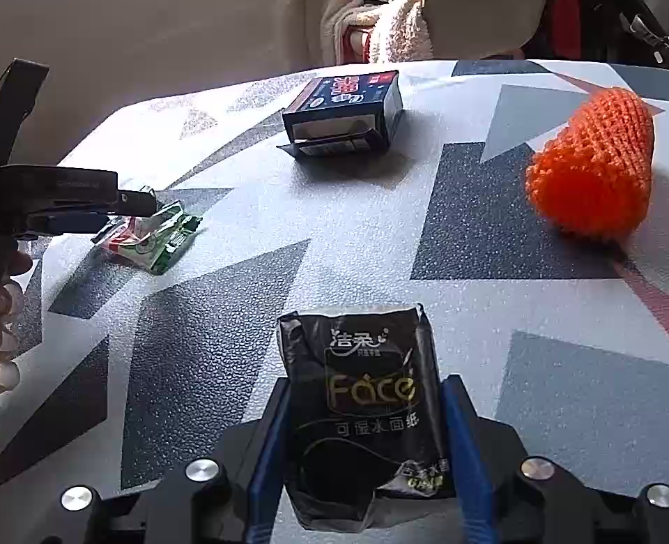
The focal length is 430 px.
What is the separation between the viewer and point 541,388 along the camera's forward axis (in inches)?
5.94

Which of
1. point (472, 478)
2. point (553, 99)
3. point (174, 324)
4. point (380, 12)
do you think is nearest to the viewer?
point (472, 478)

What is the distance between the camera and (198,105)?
0.53 meters

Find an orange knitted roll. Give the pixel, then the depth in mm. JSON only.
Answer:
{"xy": [596, 163], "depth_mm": 168}

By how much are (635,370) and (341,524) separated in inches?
5.18

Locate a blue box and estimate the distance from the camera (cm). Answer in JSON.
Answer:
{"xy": [345, 114], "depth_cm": 29.9}

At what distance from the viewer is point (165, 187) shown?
365 millimetres

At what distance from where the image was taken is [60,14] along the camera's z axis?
0.84 metres

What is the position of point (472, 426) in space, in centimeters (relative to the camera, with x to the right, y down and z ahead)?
(3.2, 3.7, 9.3)

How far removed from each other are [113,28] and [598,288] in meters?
1.26

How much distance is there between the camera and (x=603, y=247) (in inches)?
7.59

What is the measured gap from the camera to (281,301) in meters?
0.22

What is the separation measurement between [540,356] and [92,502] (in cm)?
16.5

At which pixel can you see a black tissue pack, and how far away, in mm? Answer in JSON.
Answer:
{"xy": [362, 395], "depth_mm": 115}

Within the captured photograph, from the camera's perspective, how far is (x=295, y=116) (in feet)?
1.01

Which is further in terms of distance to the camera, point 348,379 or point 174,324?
point 174,324

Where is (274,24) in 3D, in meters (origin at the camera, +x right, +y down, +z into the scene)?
(-0.186, -0.713, 1.088)

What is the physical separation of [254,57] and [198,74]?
6.65 inches

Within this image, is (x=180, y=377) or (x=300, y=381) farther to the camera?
(x=180, y=377)

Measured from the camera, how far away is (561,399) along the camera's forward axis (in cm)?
14.5
